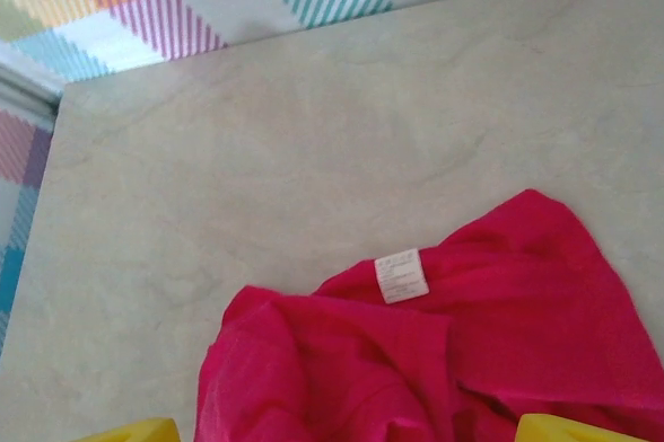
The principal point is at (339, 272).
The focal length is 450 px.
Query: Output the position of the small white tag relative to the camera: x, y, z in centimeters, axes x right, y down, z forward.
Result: [4.0, 0.3, 28.9]
